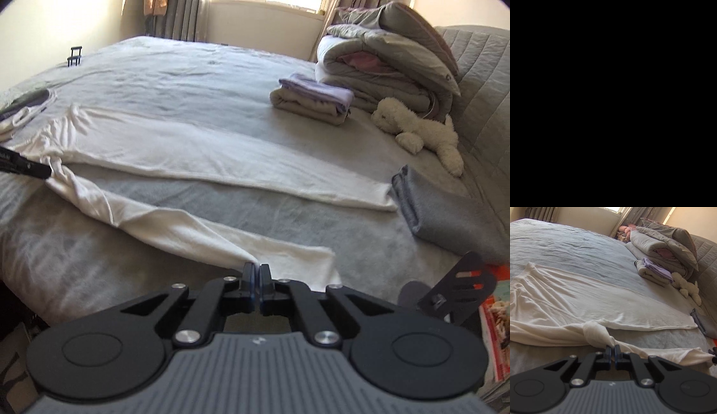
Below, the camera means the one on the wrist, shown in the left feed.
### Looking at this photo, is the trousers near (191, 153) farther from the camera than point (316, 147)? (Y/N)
N

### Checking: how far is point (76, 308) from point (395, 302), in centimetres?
Estimated: 33 centimetres.

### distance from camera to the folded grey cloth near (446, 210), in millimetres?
Around 320 millimetres.

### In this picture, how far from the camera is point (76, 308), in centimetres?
Its depth is about 15 centimetres.

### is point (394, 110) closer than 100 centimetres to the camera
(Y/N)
Y

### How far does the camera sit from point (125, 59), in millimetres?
It's about 834 millimetres away.

